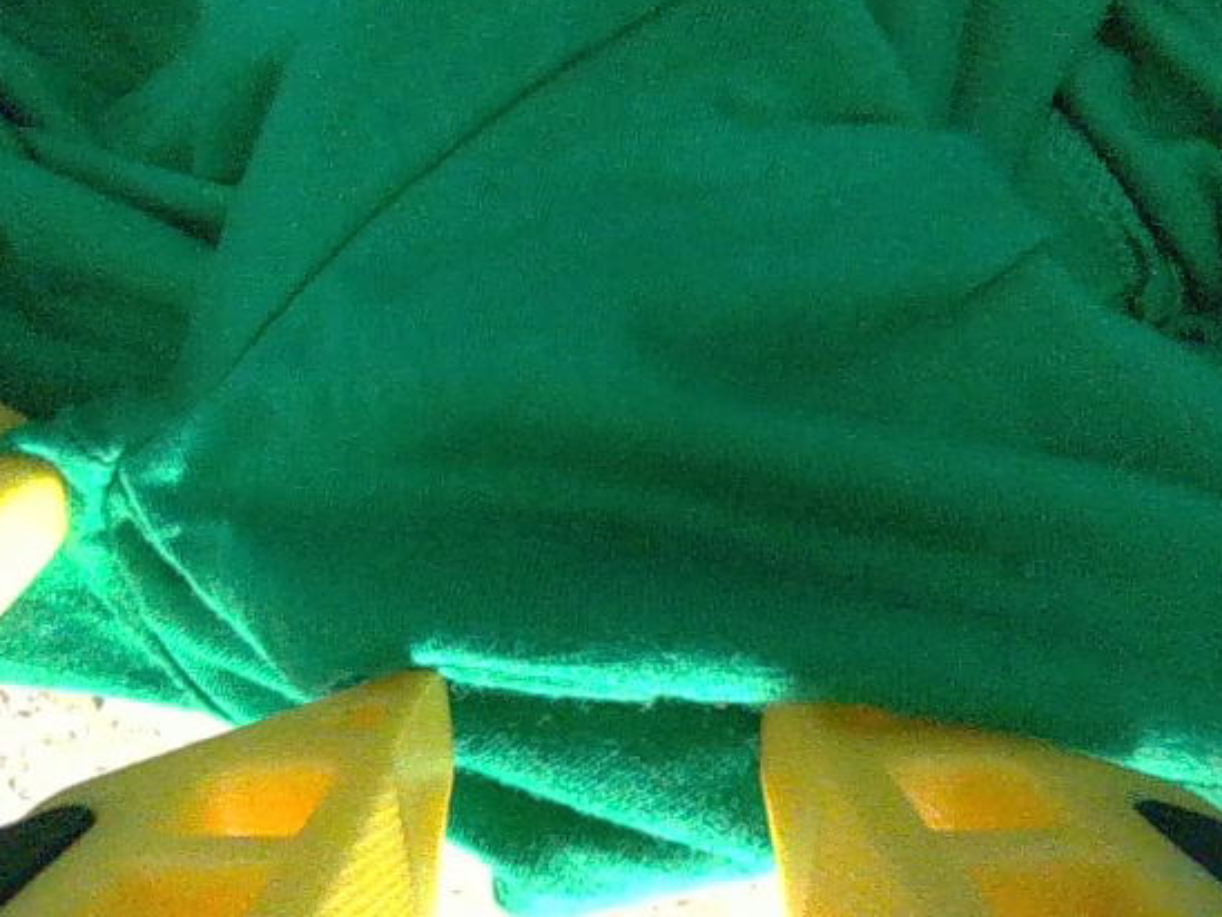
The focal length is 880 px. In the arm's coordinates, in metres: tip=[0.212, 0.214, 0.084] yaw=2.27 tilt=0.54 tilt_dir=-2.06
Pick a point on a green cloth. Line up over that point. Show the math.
Green cloth: pixel (656, 293)
Going straight down, the gripper lands at: (610, 707)
Offset right in the image ≈ 0.006 m
Offset up in the image ≈ 0.045 m
Image right, in the arm's axes = (cos(yaw), sin(yaw)) = (cos(2.27), sin(2.27)) = (-0.644, 0.765)
Image up, in the arm's axes = (-sin(yaw), cos(yaw)) = (-0.765, -0.644)
Move = offset right * image right + offset up * image up = 0.006 * (-0.644, 0.765) + 0.045 * (-0.765, -0.644) = (-0.038, -0.024) m
Target = tip + move = (0.212, 0.214) + (-0.038, -0.024) = (0.174, 0.190) m
Length of the move = sqrt((-0.038)^2 + (-0.024)^2) = 0.045 m
Lined up to begin with (within 0.02 m)? 0.045 >= 0.02, so no
